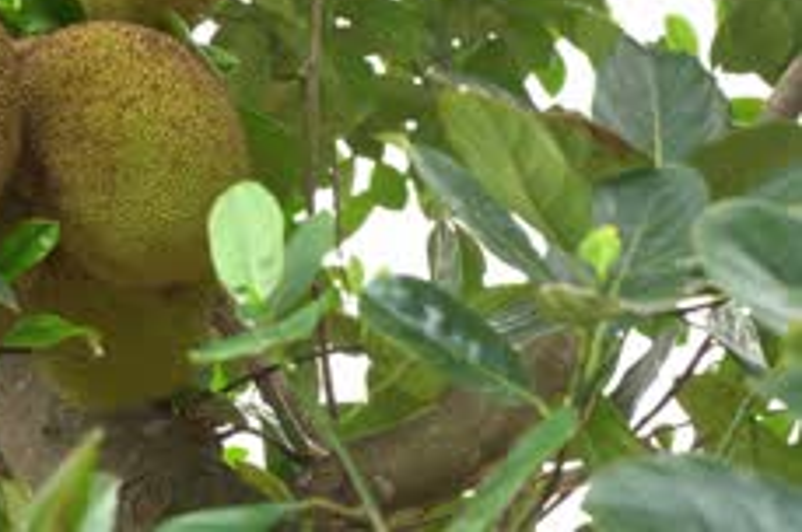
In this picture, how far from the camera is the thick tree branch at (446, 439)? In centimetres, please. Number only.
292
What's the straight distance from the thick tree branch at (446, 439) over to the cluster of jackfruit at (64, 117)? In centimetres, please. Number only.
44
